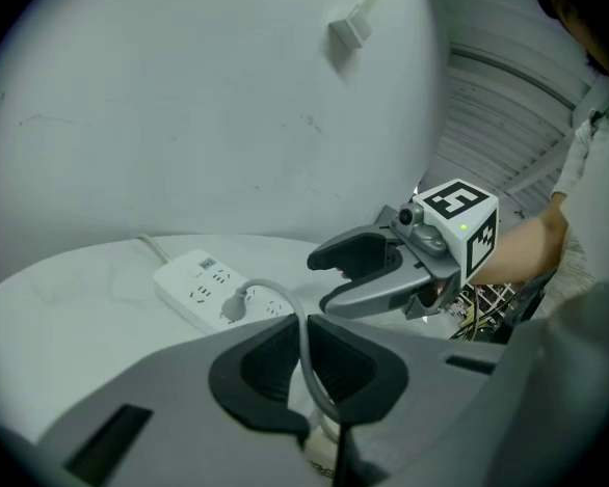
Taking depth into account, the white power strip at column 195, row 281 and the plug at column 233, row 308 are 2.4 inches apart.
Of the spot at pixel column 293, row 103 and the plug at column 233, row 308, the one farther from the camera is the spot at pixel column 293, row 103.
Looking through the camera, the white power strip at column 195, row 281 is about 6.8 inches away.
